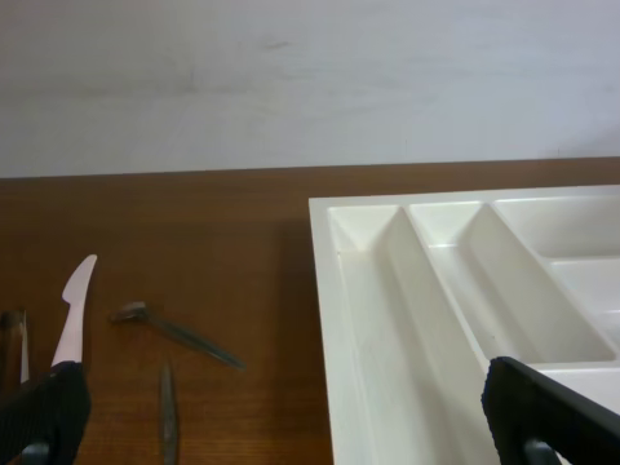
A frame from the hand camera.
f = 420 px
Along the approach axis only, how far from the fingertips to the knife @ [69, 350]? 18.2 cm
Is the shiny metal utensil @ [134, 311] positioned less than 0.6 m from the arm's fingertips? yes
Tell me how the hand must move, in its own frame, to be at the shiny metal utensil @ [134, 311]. left 13.4 cm; down 14.7 cm; forward 22.3 cm
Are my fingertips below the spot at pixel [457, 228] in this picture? yes
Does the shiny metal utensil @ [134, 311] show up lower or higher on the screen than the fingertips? higher
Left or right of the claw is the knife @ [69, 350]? left
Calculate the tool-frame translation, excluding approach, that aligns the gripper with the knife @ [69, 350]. left 17.3 cm; down 15.4 cm
